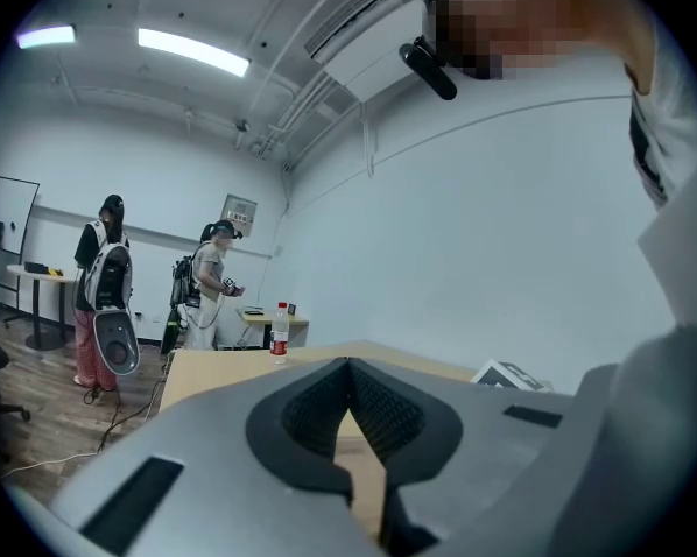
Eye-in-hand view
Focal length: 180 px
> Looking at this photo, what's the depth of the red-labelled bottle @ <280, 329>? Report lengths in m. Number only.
0.60
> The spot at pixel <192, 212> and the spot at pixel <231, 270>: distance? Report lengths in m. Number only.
0.98
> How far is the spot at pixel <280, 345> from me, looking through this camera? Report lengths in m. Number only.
0.60
